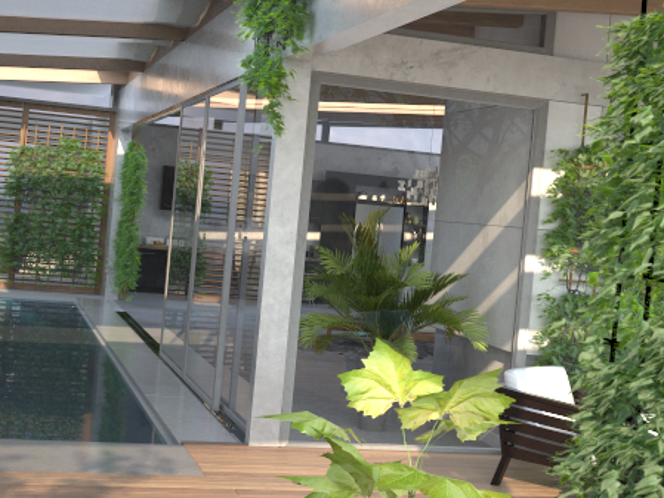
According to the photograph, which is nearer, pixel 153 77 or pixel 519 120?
pixel 519 120

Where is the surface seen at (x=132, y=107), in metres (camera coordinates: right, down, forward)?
(-2.93, -2.09, 19.50)

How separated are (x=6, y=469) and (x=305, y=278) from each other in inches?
98.4

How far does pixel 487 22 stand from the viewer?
9548 millimetres

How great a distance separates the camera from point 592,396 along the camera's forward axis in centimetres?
412

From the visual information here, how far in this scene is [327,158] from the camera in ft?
30.5

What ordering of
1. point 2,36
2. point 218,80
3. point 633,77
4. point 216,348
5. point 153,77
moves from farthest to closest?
point 153,77 > point 2,36 > point 218,80 > point 216,348 > point 633,77

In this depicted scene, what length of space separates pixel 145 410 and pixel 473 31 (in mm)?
4144

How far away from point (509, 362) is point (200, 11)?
5.32m

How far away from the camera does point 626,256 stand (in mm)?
4087

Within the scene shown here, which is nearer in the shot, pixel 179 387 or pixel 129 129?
pixel 179 387

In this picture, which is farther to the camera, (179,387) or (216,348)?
(179,387)

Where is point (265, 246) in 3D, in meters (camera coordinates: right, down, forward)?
(-0.46, -0.02, 9.21)

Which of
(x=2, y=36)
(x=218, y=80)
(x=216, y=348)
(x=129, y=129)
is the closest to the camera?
(x=216, y=348)

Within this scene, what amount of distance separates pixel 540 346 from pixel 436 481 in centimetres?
831

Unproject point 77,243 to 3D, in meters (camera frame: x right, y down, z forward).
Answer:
(-4.20, -0.10, 21.99)

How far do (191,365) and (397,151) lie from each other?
3.64m

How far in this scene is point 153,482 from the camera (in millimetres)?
7765

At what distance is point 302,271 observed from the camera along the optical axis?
9254 millimetres

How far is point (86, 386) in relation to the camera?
12.0 m

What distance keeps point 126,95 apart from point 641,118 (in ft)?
57.0

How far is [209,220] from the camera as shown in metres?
11.8

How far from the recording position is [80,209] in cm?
2199
